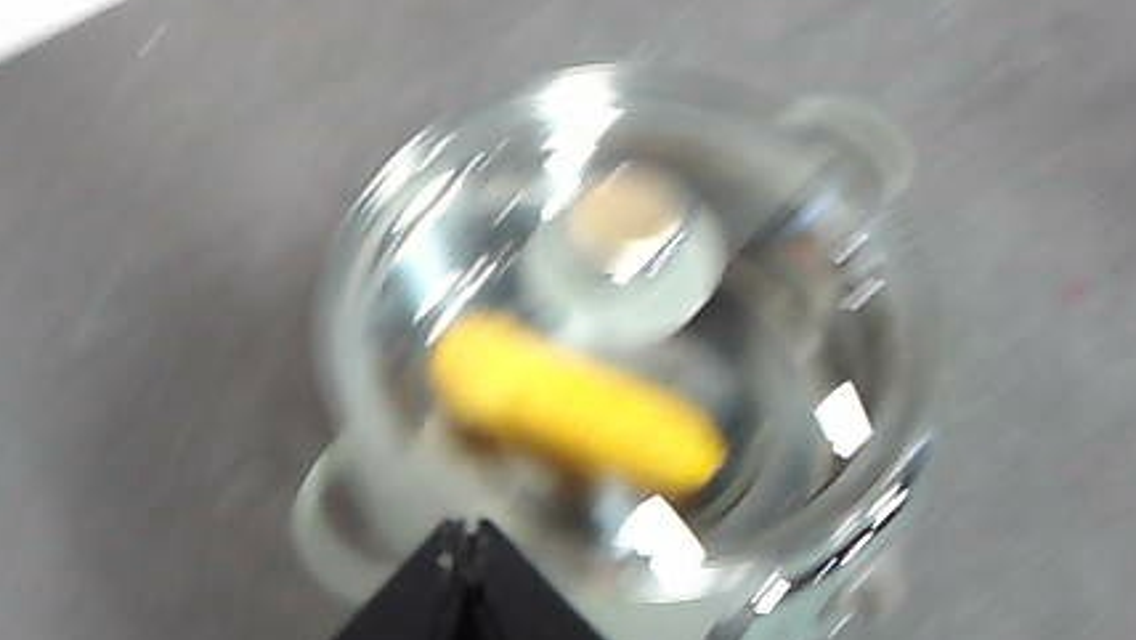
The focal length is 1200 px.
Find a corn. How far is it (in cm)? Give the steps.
Pixel: (574, 404)
Opposite edges: (432, 350), (713, 477)
Size in pixels = √((713 − 432)² + (477 − 350)²) = 308 px
Real size ≈ 13.5 cm
Distance = focal length × real size / size in pixels = 1200 × 13.5 / 308 = 52.6 cm
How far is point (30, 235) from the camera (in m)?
0.693
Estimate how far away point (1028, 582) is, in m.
0.548
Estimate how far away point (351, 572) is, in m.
0.448
